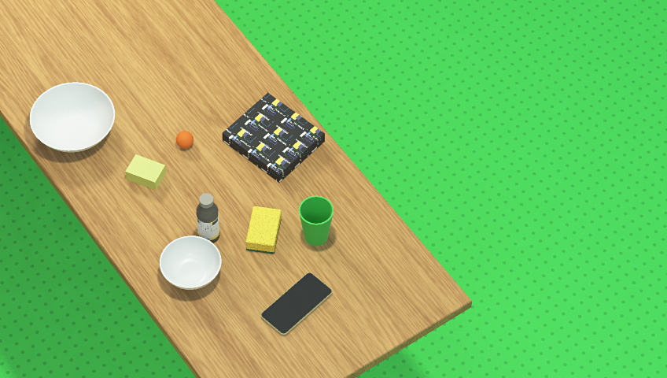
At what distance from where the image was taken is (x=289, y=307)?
14.391ft

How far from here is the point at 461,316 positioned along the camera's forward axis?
5.336 m

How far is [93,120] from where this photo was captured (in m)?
4.667

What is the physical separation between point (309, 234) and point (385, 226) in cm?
18.2

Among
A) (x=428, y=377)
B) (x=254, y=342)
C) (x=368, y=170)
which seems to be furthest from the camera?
(x=368, y=170)

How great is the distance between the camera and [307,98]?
573.6 centimetres

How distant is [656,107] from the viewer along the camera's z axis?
572.6cm

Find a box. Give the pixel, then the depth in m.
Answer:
[273,137], 4.610 m

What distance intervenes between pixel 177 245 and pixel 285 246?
23.7 centimetres

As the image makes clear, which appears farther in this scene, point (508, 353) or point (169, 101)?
point (508, 353)

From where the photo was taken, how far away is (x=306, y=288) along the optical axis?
441.4 centimetres

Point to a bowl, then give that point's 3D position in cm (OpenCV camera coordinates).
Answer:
[190, 262], at (-30.9, 15.9, 445.4)

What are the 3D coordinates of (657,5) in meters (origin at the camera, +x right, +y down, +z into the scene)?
(0.936, -0.527, 5.935)

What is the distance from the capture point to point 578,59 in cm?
582.1

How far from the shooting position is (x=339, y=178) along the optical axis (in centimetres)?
458.8

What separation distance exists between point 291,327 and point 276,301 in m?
0.074

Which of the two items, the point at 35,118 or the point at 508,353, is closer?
the point at 35,118

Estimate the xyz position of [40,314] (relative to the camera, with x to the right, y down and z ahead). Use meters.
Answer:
(-0.759, 0.325, 5.329)

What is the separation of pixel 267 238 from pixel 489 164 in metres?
1.301
